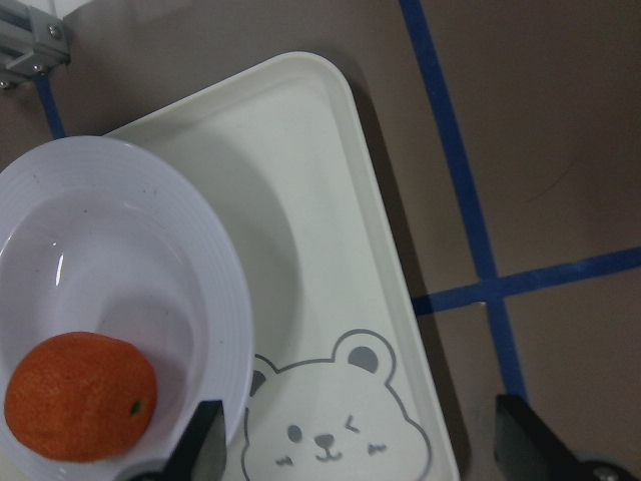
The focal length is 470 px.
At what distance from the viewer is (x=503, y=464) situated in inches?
5.52

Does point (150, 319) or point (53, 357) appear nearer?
point (53, 357)

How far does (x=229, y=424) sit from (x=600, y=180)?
219 mm

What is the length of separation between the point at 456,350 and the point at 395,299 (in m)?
0.040

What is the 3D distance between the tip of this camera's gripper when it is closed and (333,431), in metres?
0.112

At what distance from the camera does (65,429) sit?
9.14 inches

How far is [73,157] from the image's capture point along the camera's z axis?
0.261 meters

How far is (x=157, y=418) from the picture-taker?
0.281 metres

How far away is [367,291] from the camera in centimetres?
24.9

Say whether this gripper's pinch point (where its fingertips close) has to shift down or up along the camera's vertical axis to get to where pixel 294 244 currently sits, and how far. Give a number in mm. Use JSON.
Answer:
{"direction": "up", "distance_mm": 56}

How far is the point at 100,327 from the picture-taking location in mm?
294

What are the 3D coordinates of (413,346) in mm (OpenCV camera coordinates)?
(47, 55, 243)

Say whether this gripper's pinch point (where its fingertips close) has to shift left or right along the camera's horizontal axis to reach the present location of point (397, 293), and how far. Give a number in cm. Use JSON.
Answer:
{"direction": "right", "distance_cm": 2.7}

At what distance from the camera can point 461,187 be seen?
0.233m

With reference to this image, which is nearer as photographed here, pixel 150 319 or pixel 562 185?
pixel 562 185

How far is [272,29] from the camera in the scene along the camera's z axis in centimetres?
25.7

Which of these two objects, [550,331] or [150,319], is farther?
[150,319]

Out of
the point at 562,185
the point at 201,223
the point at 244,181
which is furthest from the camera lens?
the point at 244,181

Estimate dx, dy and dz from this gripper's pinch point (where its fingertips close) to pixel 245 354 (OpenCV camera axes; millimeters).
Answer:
(-51, 1, 80)

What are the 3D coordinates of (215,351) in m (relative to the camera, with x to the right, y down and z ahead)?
(-0.057, 0.059, 0.248)

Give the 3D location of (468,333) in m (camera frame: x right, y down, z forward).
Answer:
(0.074, 0.047, 0.235)

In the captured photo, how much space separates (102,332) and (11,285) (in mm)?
64

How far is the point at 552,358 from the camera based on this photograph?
0.734 ft

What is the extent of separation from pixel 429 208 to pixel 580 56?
97 millimetres

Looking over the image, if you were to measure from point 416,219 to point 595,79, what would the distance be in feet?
0.337

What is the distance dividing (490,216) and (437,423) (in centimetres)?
11.0

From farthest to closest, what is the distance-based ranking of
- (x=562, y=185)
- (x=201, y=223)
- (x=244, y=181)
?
(x=244, y=181)
(x=201, y=223)
(x=562, y=185)
